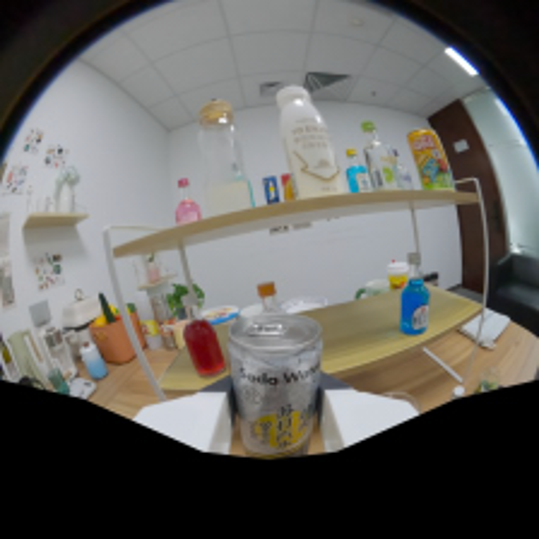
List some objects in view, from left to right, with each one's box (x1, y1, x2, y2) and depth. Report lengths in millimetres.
1. orange pot: [89, 313, 147, 363], 511 mm
2. pink liquid bottle: [176, 178, 202, 226], 292 mm
3. red liquid bottle: [183, 318, 226, 375], 211 mm
4. glass bottle with cork: [197, 99, 255, 217], 183 mm
5. white milk bottle: [277, 87, 349, 200], 170 mm
6. blue liquid bottle: [346, 149, 373, 192], 274 mm
7. clear bottle green cap: [361, 120, 375, 132], 181 mm
8. glass bottle with cork: [361, 120, 399, 190], 179 mm
9. blue liquid bottle: [399, 253, 431, 334], 200 mm

